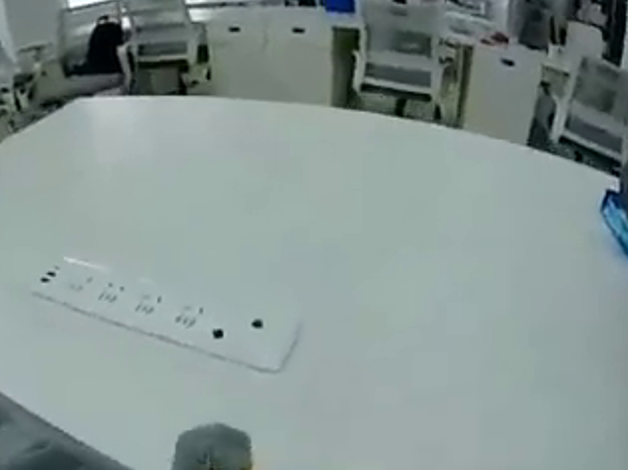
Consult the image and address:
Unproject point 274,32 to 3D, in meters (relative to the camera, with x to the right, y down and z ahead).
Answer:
(-0.177, -1.220, 2.342)

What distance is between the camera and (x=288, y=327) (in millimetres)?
344

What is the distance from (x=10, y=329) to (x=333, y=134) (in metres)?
0.560

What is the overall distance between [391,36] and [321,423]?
2.347 metres

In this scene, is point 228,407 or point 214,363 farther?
point 214,363

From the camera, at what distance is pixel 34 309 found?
33.5 centimetres

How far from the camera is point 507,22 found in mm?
2577

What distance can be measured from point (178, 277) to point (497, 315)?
308mm

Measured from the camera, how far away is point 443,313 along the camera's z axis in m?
0.369

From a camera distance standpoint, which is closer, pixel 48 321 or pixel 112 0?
pixel 48 321

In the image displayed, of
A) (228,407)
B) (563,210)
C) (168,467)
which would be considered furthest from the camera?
(563,210)

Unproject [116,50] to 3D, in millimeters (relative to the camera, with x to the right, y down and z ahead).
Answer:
(-1147, -1201, 2265)

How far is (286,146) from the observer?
0.651 m

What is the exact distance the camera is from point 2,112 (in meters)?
2.326

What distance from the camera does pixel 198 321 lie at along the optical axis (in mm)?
341

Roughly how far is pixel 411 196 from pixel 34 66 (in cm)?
341.9

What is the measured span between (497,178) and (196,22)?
242.5cm

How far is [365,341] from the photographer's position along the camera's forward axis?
0.338m

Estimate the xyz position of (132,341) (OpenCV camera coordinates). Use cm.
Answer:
(-14.8, 8.7, 31.7)

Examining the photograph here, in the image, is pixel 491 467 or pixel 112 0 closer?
pixel 491 467

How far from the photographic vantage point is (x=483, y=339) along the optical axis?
1.138ft

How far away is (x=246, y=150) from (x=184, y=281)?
0.309 meters

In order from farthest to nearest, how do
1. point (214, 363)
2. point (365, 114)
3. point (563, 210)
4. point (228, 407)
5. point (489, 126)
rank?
point (489, 126), point (365, 114), point (563, 210), point (214, 363), point (228, 407)
